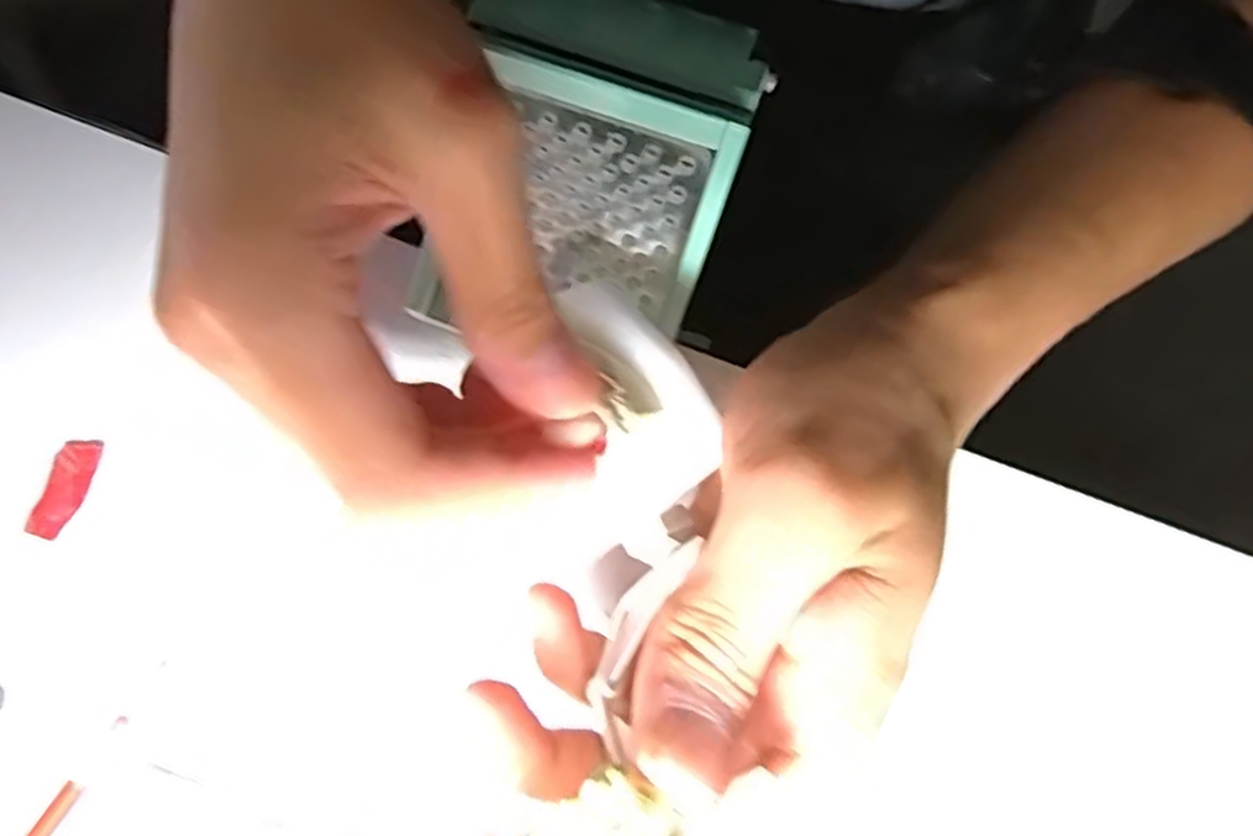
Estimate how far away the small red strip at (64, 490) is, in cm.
25.4
